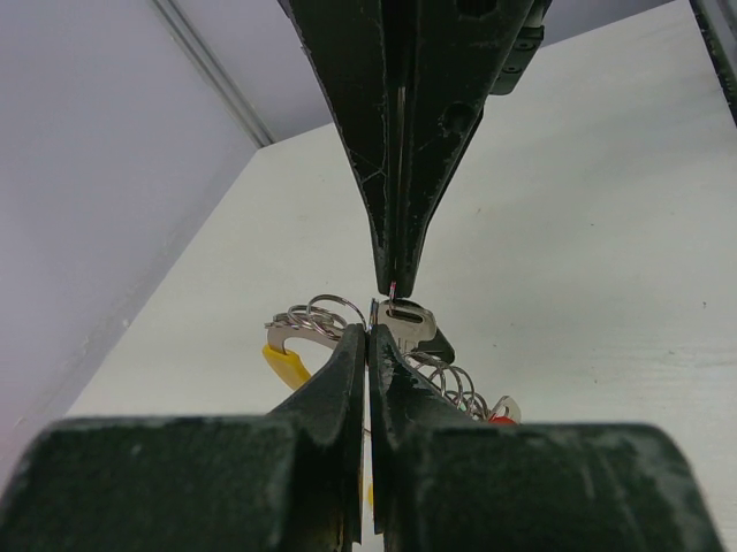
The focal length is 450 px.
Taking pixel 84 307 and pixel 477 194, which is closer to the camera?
pixel 477 194

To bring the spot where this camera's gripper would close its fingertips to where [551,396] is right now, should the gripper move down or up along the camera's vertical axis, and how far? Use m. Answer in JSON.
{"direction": "down", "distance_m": 0.056}

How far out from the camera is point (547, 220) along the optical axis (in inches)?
15.01

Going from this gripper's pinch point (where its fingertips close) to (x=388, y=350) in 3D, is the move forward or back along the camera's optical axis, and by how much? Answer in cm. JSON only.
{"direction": "back", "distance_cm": 3.4}

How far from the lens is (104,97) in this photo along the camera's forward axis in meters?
0.65

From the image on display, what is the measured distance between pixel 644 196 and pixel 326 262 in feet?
1.00

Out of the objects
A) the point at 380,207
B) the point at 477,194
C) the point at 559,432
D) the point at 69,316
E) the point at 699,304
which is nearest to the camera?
the point at 559,432

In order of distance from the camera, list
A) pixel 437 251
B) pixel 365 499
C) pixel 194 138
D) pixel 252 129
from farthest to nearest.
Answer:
pixel 252 129, pixel 194 138, pixel 437 251, pixel 365 499

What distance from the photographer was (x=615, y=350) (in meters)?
0.28

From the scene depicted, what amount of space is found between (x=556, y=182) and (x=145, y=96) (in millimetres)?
642

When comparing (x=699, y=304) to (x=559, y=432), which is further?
(x=699, y=304)

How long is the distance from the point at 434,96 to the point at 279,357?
0.12 meters

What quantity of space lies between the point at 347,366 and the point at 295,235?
0.48m

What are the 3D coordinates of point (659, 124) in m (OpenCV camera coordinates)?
(0.253, -0.134, 0.397)

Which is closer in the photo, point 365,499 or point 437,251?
point 365,499

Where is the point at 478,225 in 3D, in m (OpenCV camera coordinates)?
(0.096, -0.046, 0.419)

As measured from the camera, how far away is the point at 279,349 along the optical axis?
0.18 metres

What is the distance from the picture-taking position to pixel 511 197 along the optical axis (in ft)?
1.39

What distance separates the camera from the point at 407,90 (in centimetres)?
10.8

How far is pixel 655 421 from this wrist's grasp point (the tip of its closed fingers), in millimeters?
190

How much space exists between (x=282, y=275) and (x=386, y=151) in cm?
41.5

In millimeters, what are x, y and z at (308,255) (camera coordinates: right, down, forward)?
(-78, -22, 524)

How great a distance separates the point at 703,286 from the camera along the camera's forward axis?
0.28m

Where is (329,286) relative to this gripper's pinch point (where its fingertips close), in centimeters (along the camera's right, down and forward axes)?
(-4.4, -0.7, 31.4)

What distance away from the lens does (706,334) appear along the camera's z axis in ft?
0.85

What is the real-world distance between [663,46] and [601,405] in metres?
0.42

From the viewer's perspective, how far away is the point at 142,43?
0.71 metres
